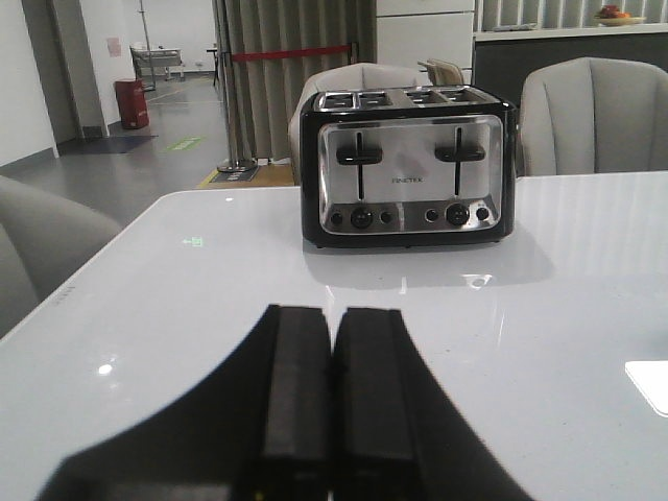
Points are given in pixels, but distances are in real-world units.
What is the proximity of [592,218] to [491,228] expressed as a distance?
0.646 ft

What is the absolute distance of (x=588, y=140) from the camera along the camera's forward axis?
1374 millimetres

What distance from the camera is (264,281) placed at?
0.580m

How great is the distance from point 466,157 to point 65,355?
453mm

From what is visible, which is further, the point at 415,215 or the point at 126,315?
the point at 415,215

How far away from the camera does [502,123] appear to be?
58.2 centimetres

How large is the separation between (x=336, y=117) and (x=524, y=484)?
1.349ft

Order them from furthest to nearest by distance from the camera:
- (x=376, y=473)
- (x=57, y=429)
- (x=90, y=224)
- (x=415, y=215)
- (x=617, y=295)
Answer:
(x=90, y=224) → (x=415, y=215) → (x=617, y=295) → (x=57, y=429) → (x=376, y=473)

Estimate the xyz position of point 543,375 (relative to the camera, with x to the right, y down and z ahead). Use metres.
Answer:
(0.163, 0.116, 0.403)

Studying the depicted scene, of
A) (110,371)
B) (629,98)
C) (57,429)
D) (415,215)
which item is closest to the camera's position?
(57,429)

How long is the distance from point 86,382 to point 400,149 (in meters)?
0.395

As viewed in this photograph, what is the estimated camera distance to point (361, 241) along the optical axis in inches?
24.74

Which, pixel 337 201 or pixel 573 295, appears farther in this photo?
pixel 337 201

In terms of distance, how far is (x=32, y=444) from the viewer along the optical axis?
35.9 cm

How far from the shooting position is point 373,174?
1.995ft

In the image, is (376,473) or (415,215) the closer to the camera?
(376,473)

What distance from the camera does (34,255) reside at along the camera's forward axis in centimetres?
65.6

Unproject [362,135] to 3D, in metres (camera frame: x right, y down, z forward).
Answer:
(0.032, -0.107, 0.592)

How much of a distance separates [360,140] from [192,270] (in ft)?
0.833

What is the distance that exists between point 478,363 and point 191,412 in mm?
381

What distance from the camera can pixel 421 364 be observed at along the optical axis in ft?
0.314

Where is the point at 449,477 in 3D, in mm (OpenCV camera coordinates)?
(15, 33, 68)

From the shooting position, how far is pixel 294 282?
57.4cm
